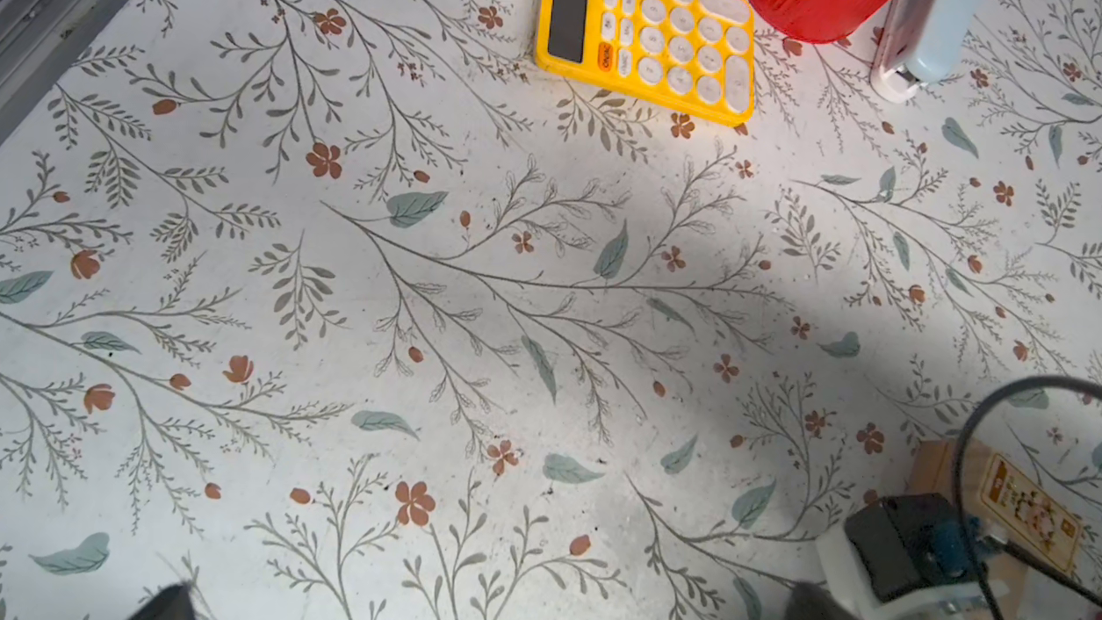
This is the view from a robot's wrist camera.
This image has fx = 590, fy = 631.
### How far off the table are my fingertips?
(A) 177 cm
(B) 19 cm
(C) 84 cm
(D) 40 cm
B

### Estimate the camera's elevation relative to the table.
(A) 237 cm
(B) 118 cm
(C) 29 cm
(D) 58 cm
C

